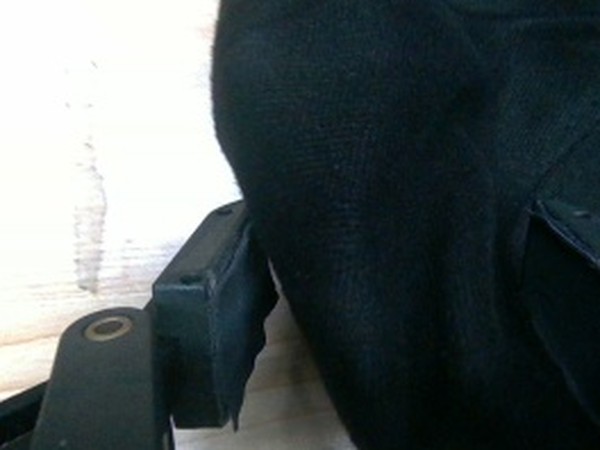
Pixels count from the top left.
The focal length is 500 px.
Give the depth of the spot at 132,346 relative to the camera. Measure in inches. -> Depth: 2.7 in.
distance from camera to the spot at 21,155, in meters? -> 0.139 m from the camera.
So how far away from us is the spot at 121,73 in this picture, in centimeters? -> About 14.5 cm from the camera.
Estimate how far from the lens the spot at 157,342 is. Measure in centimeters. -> Roughly 7.1 cm.
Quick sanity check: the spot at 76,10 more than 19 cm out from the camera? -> no
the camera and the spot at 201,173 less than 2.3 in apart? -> no
